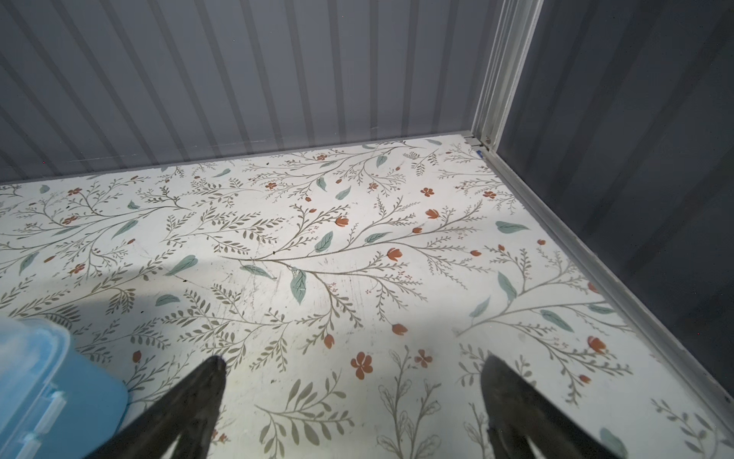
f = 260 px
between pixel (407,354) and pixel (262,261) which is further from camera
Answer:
Pixel (262,261) sits farther back.
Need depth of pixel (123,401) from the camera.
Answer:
Its depth is about 181 millimeters.
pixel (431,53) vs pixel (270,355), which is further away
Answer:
That would be pixel (431,53).
